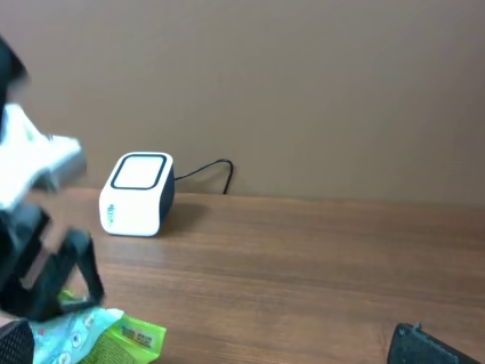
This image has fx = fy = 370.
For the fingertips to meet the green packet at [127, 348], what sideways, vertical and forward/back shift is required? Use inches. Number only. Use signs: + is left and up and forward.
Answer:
(3, -6, 6)
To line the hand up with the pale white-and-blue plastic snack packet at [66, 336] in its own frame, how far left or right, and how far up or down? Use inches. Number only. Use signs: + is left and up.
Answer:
(4, -5)
